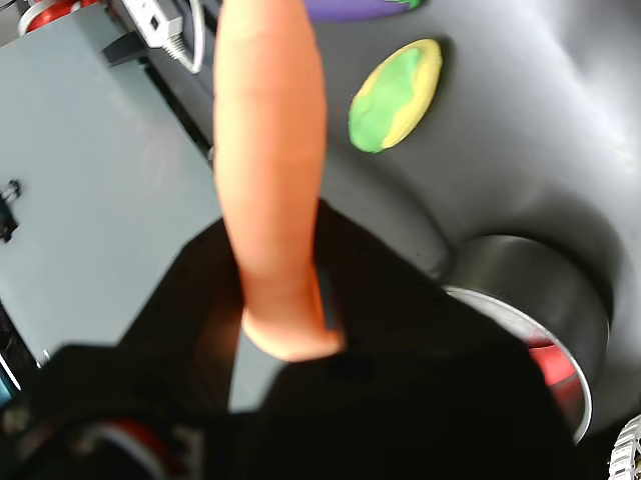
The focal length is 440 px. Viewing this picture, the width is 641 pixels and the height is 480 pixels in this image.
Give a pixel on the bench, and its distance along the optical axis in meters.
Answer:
(521, 130), 0.285 meters

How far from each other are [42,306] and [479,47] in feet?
1.755

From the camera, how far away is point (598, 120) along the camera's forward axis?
231 millimetres

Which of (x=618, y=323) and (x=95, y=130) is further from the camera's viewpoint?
(x=95, y=130)

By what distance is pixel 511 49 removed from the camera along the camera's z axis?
255mm

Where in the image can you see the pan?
[546, 330]

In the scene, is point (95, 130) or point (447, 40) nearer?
point (447, 40)

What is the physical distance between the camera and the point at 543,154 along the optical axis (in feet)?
0.922

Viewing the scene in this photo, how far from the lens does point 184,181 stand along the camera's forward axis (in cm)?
58.4

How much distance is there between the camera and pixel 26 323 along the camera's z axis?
16.74 inches

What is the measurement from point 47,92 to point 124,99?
0.415ft

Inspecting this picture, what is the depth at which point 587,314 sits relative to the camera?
265 millimetres

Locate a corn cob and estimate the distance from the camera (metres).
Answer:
(396, 95), 0.306 metres

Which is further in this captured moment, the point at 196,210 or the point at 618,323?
the point at 196,210

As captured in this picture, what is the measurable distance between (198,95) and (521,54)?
1.441 feet

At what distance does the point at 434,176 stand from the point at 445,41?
12.6 cm

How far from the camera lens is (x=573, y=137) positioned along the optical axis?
0.833 ft

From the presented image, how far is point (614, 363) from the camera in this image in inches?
12.09

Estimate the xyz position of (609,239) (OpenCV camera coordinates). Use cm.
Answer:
(23.3, -0.3, 26.7)

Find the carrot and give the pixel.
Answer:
(269, 150)

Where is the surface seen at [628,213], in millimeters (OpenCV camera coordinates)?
(236, -22, 244)
